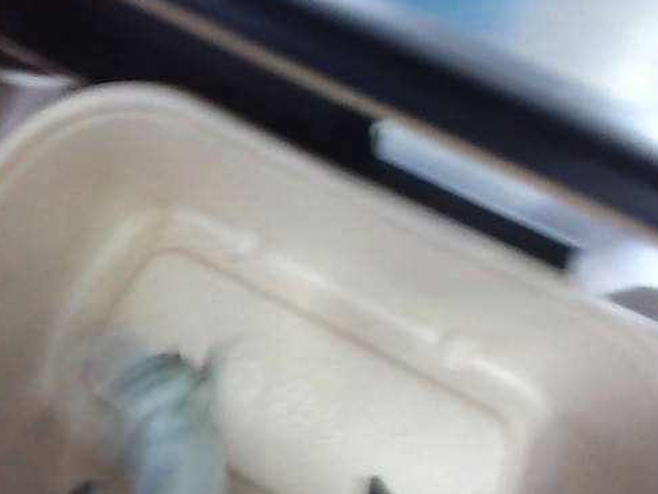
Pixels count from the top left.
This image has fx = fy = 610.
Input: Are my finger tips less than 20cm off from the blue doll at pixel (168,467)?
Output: yes
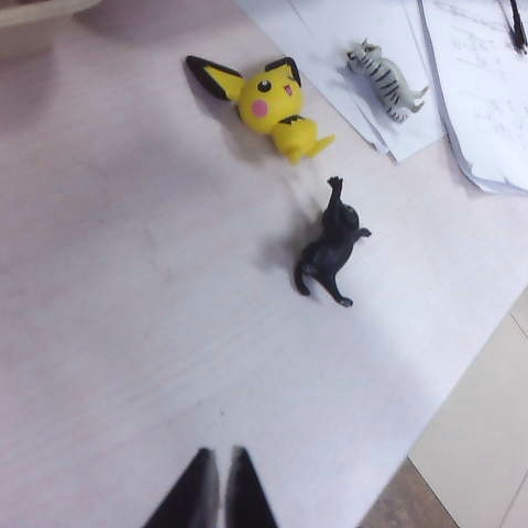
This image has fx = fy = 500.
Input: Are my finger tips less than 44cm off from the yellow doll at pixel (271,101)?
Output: yes
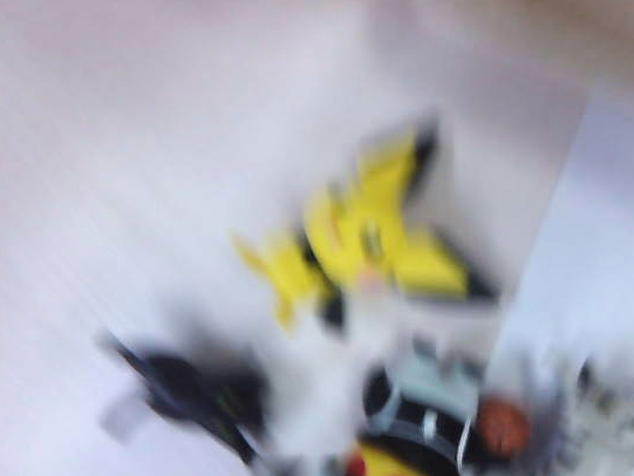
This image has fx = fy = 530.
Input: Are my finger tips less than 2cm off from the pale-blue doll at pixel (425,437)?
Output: no
